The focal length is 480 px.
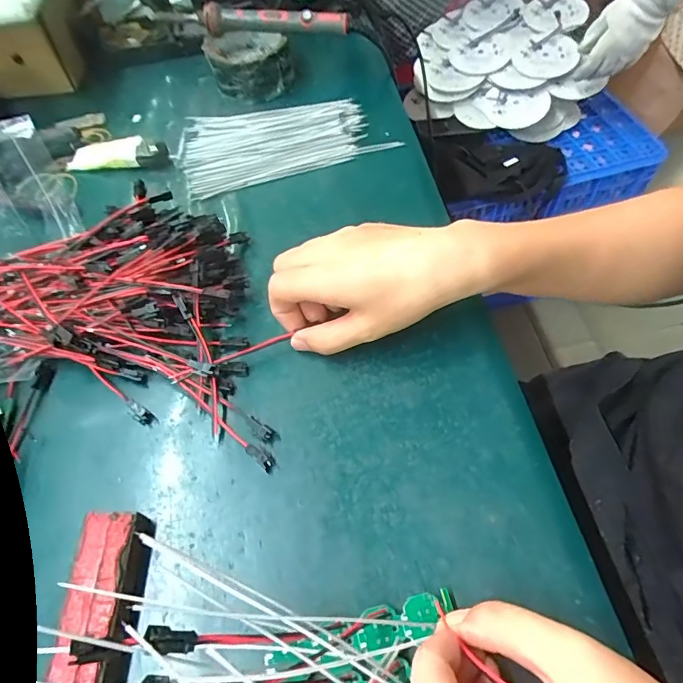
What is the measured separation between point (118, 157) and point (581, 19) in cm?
92.5

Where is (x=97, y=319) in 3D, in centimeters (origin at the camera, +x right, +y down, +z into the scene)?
(-16.4, -1.5, 32.3)

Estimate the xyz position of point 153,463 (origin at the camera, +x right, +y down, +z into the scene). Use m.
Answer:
(-0.115, 0.075, 0.294)

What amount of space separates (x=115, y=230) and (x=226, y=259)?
8.0 centimetres

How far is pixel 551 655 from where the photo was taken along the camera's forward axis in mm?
186

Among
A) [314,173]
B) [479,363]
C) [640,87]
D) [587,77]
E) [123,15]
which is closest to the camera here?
[479,363]

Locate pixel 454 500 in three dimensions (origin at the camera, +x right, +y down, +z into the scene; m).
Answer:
(0.063, 0.089, 0.269)

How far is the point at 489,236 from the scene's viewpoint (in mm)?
287

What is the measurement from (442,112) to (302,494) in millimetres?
854

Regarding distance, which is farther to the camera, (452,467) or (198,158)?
(198,158)

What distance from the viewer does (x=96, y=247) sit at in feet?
1.133

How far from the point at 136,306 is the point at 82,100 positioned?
1.110 ft

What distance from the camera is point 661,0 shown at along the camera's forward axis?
0.710 m

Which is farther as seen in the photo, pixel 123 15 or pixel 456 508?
pixel 123 15

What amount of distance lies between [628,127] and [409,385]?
0.948 metres

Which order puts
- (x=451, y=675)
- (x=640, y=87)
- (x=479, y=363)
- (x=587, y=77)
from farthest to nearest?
(x=640, y=87)
(x=587, y=77)
(x=479, y=363)
(x=451, y=675)

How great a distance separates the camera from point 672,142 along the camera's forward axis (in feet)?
5.126

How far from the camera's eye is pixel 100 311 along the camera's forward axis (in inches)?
13.06

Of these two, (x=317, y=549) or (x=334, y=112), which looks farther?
(x=334, y=112)

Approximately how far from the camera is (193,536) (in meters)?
0.271

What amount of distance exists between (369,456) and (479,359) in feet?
0.317

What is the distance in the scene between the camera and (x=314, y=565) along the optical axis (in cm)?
26.0

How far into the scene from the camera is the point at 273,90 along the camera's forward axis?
481 mm
